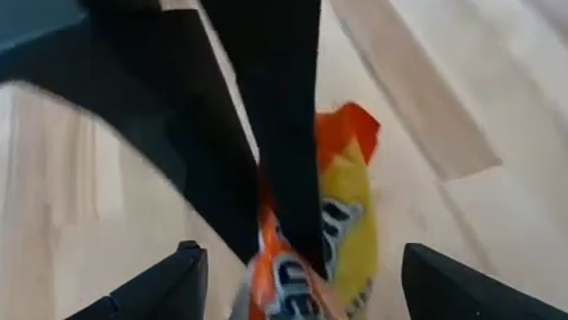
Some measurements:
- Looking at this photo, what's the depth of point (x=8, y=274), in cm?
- 23.6 cm
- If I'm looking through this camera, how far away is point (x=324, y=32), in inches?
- 12.9 in
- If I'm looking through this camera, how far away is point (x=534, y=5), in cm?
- 32.4 cm
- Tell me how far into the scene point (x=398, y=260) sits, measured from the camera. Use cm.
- 22.3 cm
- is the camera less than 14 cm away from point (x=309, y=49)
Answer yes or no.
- yes
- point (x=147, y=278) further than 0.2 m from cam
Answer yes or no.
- no
